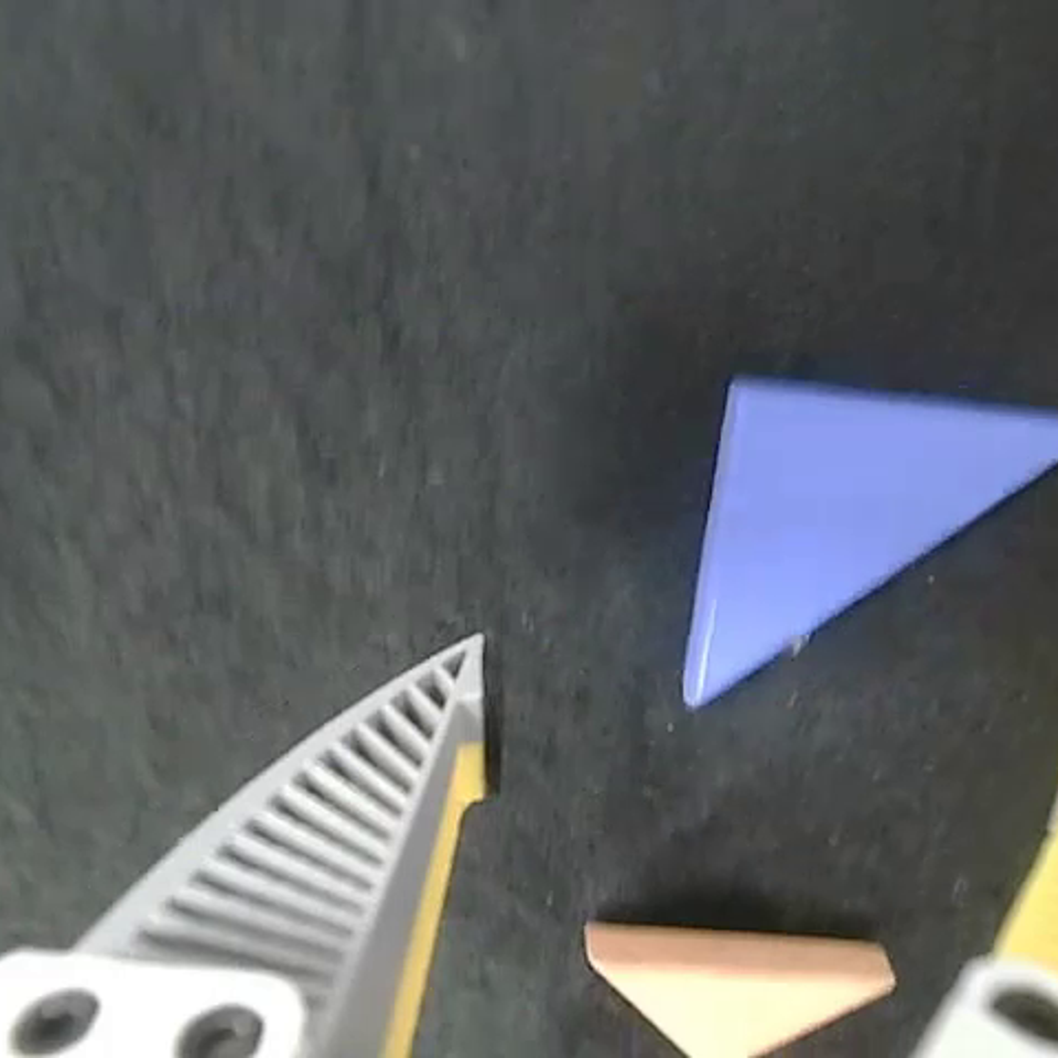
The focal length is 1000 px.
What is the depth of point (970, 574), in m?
0.142
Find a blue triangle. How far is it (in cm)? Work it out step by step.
Location: (838, 483)
Edge pixels: (762, 379), (895, 572)
Apparent span = √((895 − 762)² + (572 − 379)²) = 234 px
True span ≈ 3.1 cm
Distance = focal length × true span ÷ apparent span = 1000 × 3.1 ÷ 234 = 13.2 cm
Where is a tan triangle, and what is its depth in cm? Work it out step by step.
Location: (726, 992)
Edge pixels: (616, 988), (865, 1003)
Apparent span = √((865 − 616)² + (1003 − 988)²) = 249 px
True span ≈ 3.9 cm
Distance = focal length × true span ÷ apparent span = 1000 × 3.9 ÷ 249 = 15.7 cm
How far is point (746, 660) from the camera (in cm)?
13.7
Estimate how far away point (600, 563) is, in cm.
14.6
